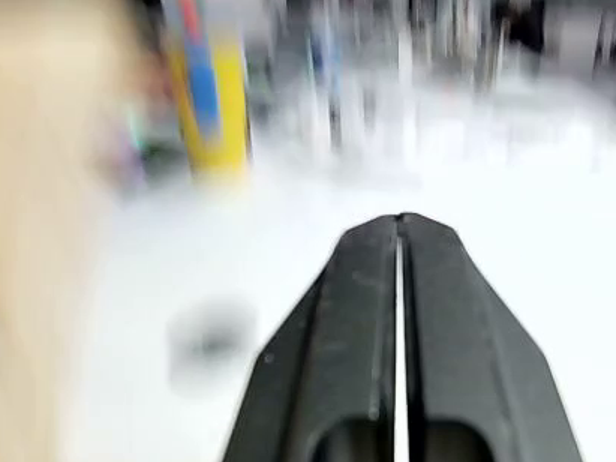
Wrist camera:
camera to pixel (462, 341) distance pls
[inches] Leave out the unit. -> 2.4
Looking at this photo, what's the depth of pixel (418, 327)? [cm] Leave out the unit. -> 6.2
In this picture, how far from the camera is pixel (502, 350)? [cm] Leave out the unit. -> 5.9
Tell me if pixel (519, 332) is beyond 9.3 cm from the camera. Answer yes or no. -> no
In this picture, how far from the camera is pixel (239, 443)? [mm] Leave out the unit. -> 57
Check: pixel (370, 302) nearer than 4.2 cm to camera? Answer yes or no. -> no
